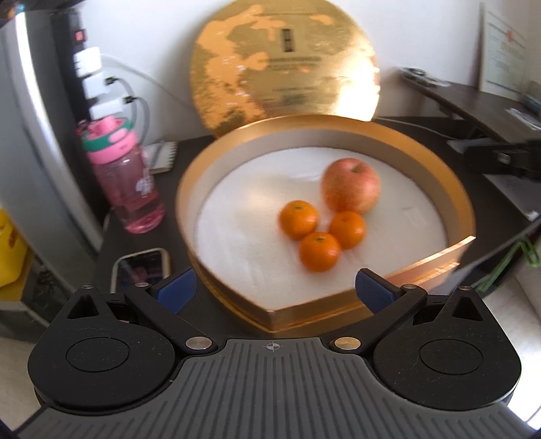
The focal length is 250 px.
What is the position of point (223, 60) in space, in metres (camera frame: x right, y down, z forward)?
(-0.092, -0.266, 0.374)

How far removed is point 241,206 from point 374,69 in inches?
14.78

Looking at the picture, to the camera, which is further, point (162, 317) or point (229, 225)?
point (229, 225)

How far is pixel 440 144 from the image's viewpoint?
0.512 metres

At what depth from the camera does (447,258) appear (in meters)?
0.208

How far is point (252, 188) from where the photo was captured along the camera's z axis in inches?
14.72

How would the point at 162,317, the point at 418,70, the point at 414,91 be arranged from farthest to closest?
the point at 414,91 > the point at 418,70 > the point at 162,317

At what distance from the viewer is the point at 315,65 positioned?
0.401 meters

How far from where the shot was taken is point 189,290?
0.404 ft

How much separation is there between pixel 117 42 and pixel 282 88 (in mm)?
360

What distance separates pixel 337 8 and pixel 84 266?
75.4cm

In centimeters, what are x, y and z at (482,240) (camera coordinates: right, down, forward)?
(32.7, 4.4, 29.9)

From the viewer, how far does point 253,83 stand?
400 millimetres

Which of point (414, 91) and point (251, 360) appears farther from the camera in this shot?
point (414, 91)

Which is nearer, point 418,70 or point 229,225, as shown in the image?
point 229,225

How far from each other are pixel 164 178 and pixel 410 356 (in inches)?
18.27

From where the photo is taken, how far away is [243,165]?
16.32 inches

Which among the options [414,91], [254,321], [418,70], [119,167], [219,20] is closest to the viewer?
[254,321]

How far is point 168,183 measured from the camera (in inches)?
16.55

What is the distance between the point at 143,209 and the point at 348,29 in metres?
0.481

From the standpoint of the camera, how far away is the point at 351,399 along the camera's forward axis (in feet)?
0.132

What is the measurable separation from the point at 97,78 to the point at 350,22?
1.568 feet

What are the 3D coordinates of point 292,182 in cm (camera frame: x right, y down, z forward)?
(2.5, -4.6, 38.2)
